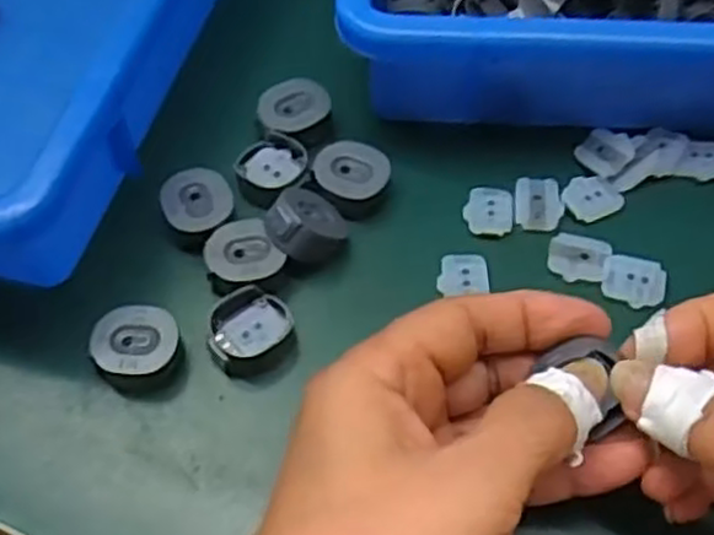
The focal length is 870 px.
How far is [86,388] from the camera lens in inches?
11.43

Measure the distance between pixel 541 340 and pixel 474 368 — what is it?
0.070ft

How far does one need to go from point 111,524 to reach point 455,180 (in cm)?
17.1

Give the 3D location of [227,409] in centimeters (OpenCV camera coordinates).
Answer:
(-4.3, 4.7, 28.8)

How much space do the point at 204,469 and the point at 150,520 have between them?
2.2 centimetres

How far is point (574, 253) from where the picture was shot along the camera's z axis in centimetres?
31.2

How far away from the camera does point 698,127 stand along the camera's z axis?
0.338 metres

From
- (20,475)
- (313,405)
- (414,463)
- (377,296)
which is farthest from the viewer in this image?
(377,296)

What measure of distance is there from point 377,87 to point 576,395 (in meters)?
0.157

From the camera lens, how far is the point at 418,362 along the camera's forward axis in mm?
230

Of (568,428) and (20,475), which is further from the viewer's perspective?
(20,475)

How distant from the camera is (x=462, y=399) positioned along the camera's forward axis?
0.831 ft

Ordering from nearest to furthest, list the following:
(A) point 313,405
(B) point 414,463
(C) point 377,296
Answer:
(B) point 414,463 → (A) point 313,405 → (C) point 377,296

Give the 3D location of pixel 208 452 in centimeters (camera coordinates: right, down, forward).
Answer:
(-4.8, 5.9, 27.9)

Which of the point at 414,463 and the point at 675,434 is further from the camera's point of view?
the point at 675,434

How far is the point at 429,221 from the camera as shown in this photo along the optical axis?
1.058ft

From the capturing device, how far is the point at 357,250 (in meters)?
0.318

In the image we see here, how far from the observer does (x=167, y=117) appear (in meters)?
0.353

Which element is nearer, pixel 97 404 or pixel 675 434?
pixel 675 434

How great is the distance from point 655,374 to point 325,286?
0.123 m

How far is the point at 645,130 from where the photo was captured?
341mm

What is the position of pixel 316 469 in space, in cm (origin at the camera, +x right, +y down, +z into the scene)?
(-1.0, 4.8, 20.6)
